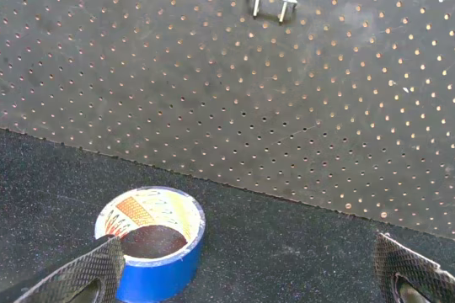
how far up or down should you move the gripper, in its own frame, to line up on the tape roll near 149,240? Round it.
It's 13 cm down in the gripper's frame.
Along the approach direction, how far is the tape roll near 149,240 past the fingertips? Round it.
Around 13 cm to go.
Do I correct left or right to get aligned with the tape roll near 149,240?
Left, I think.
